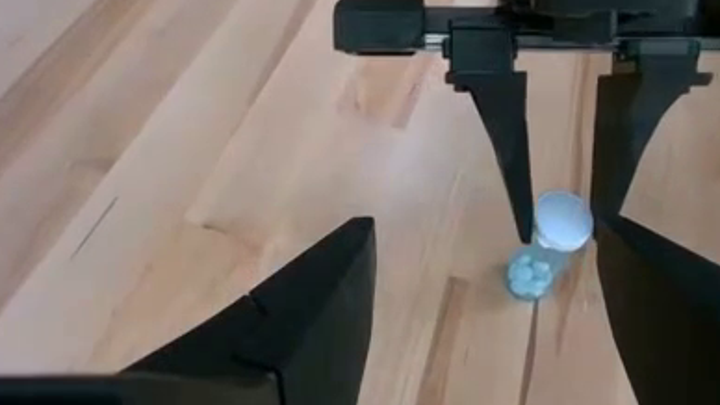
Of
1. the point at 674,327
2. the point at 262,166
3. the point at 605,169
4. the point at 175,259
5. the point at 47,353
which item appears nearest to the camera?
the point at 674,327

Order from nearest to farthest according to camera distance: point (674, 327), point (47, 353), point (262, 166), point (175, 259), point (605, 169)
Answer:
1. point (674, 327)
2. point (605, 169)
3. point (47, 353)
4. point (175, 259)
5. point (262, 166)

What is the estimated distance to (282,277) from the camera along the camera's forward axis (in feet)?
0.273

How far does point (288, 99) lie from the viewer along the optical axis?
0.355 m

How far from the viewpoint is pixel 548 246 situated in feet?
0.801

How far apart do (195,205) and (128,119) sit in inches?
2.71

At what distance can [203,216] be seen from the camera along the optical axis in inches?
12.21

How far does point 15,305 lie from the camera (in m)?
0.282

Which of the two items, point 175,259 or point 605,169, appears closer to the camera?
point 605,169

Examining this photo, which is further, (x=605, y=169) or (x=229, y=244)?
(x=229, y=244)

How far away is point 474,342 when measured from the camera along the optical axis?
0.278 metres

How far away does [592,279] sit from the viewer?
29.8 centimetres

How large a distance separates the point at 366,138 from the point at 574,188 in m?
0.120

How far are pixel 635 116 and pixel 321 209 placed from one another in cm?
16.1

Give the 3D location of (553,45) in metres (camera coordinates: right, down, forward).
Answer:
(0.077, -0.062, 0.230)

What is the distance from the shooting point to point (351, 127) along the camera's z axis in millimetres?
346

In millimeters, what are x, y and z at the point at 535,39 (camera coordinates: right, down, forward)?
(68, -63, 225)

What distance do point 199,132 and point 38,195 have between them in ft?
0.260

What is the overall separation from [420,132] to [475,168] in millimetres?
39

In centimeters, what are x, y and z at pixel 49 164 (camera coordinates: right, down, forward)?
(-15.2, -2.0, 32.3)

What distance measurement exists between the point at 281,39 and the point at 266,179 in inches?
4.24

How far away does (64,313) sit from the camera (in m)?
0.281

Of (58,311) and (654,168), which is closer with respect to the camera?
(58,311)
